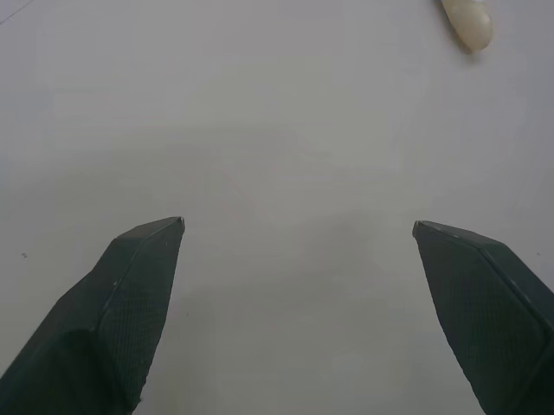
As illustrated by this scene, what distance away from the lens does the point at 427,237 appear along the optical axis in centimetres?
9.5

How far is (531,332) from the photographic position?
0.06 metres

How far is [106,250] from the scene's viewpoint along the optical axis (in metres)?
0.07

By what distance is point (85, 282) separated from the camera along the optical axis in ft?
0.21

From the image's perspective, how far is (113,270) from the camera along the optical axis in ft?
0.21

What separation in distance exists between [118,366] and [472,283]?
7.2cm

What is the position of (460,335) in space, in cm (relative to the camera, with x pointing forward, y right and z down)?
(7.4, 4.0, 2.8)

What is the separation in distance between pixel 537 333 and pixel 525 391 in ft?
0.04

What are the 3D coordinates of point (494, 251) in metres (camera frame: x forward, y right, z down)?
(0.070, 0.045, 0.009)

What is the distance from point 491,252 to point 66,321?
0.08 m

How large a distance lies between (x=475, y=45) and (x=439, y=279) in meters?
0.16

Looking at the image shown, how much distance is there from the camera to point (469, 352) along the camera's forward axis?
7.1 centimetres

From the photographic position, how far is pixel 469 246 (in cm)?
7.5

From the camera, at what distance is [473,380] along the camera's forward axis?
6.9cm

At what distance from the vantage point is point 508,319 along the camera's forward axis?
0.06 metres

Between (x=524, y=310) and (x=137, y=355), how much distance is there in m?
0.07

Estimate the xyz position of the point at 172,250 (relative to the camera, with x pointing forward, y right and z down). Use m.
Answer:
(0.092, -0.028, 0.011)

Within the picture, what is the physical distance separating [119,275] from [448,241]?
0.245 feet
